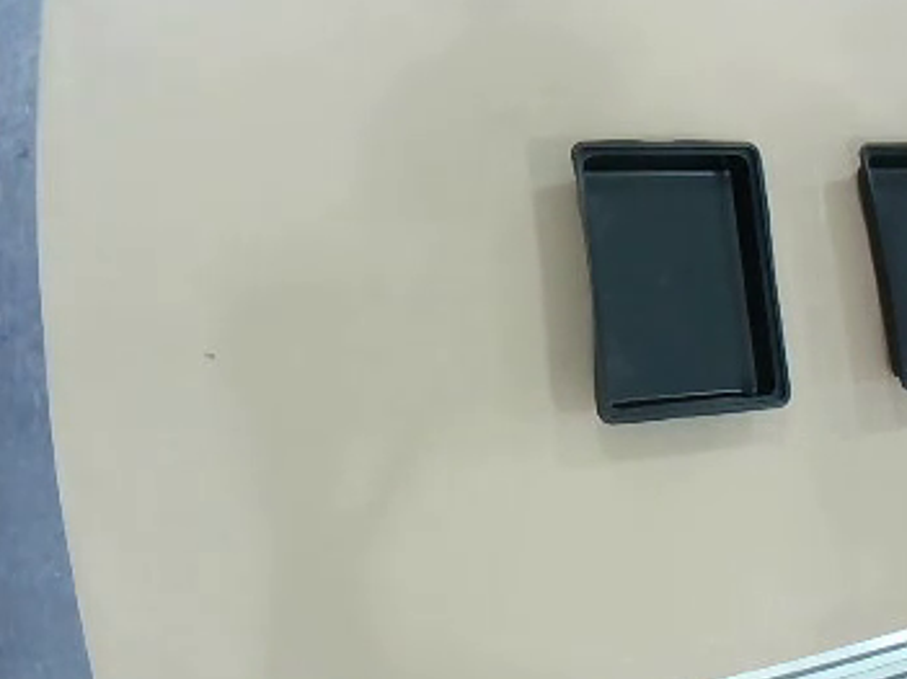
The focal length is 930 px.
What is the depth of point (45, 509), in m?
1.32
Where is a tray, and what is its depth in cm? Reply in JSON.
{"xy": [688, 336], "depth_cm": 64.6}
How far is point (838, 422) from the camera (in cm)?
67.4
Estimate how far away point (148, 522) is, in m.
0.56
